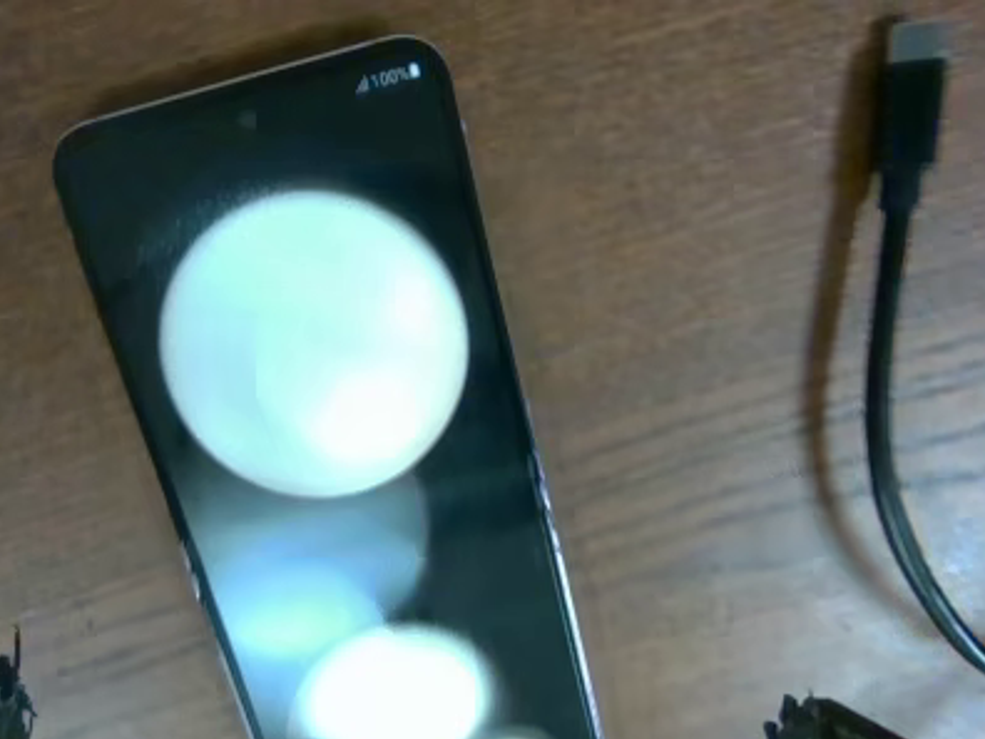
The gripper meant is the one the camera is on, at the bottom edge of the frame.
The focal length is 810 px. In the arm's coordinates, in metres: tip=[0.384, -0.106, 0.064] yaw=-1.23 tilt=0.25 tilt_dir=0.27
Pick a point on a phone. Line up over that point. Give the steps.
Phone: at (329, 474)
Spot straight below the gripper: (406, 554)
Error right in the image ~ -0.015 m
Error up in the image ~ 0.017 m
Image right, in the arm's axes = (cos(yaw), sin(yaw)) = (cos(-1.23), sin(-1.23)) = (0.334, -0.942)
Image up, in the arm's axes = (-sin(yaw), cos(yaw)) = (0.942, 0.334)
Move = error right * image right + error up * image up = -0.015 * (0.334, -0.942) + 0.017 * (0.942, 0.334) = (0.011, 0.020) m
New position = tip + move = (0.384, -0.106) + (0.011, 0.020) = (0.395, -0.086) m
Distance to move = sqrt(0.011**2 + 0.020**2) = 0.023 m
Lined up already (within 0.02 m)? 0.023 >= 0.02, so no
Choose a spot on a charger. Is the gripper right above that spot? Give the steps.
Charger: at (886, 469)
Spot straight below the gripper: (406, 554)
Error right in the image ~ 0.092 m
Error up in the image ~ 0.018 m
Image right, in the arm's axes = (cos(yaw), sin(yaw)) = (cos(-1.23), sin(-1.23)) = (0.334, -0.942)
Image up, in the arm's axes = (-sin(yaw), cos(yaw)) = (0.942, 0.334)
Move = error right * image right + error up * image up = 0.092 * (0.334, -0.942) + 0.018 * (0.942, 0.334) = (0.048, -0.081) m
New position = tip + move = (0.384, -0.106) + (0.048, -0.081) = (0.432, -0.187) m
Distance to move = sqrt(0.048**2 + (-0.081)**2) = 0.094 m
Lined up (within 0.02 m)? 0.094 >= 0.02, so no
